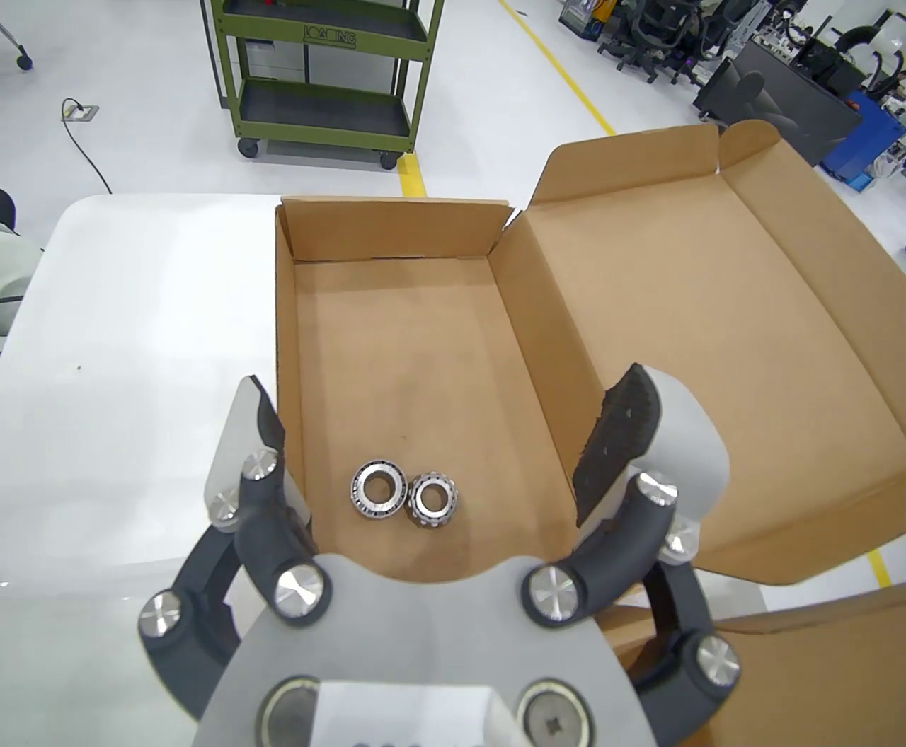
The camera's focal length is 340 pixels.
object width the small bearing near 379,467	0.037 m
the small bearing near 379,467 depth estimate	0.233 m
